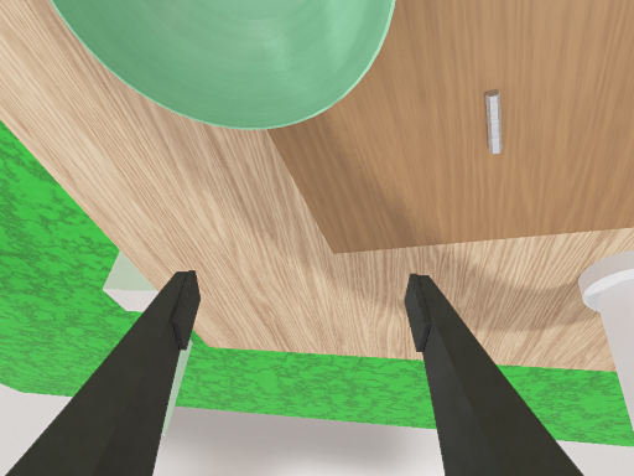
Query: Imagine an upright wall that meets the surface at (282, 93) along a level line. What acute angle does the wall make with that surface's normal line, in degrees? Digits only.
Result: 68
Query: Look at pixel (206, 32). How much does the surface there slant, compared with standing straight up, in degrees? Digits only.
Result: 42
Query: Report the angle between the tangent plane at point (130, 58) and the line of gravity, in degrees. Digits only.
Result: 14
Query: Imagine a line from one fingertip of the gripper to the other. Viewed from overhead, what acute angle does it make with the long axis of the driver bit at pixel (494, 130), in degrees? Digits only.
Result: 68
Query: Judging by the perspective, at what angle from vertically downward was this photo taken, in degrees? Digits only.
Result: 55
